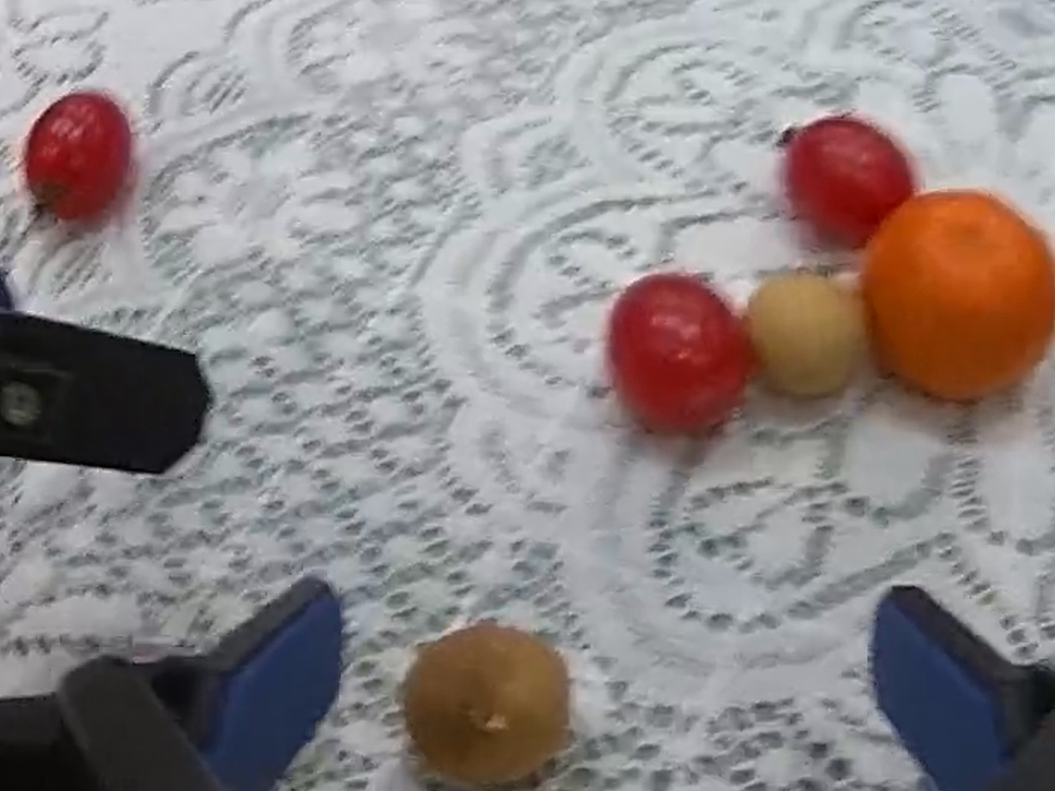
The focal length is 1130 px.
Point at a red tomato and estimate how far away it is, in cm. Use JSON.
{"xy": [682, 351], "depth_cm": 21.3}
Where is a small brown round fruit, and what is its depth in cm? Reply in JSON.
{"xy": [480, 691], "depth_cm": 17.0}
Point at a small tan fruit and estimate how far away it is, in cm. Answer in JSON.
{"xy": [806, 324], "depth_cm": 21.9}
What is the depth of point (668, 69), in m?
0.309
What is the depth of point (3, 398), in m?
0.125
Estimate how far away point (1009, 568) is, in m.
0.208
